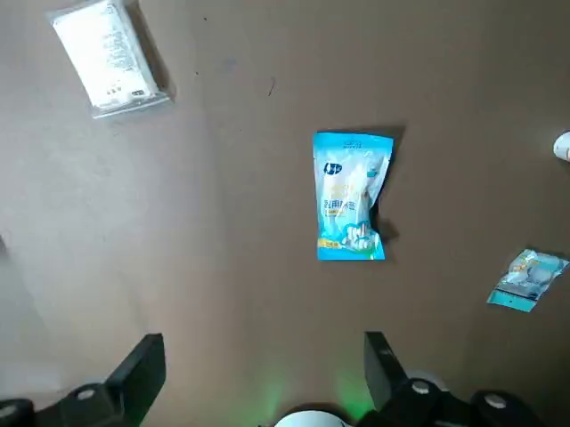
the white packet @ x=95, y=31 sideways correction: Left by 189mm.
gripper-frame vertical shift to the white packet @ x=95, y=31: Up by 220mm.
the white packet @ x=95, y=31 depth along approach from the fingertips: 223mm.
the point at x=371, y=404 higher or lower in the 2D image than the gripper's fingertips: Lower.
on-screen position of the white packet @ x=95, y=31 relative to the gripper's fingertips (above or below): Above.
